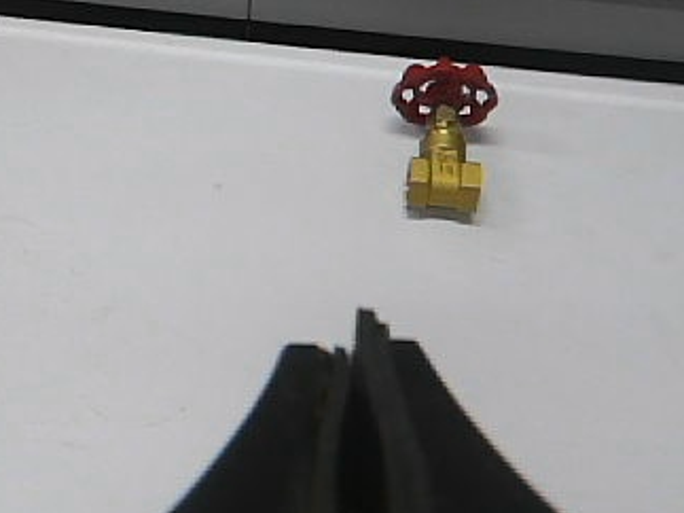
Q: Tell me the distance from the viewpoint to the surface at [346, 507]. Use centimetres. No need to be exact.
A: Roughly 11 cm.
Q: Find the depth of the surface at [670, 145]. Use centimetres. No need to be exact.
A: The depth is 54 cm.
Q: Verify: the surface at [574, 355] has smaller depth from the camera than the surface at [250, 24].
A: yes
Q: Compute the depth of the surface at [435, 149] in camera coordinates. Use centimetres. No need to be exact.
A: Somewhere near 49 cm.
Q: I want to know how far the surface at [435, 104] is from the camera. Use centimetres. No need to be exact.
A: 51 cm.
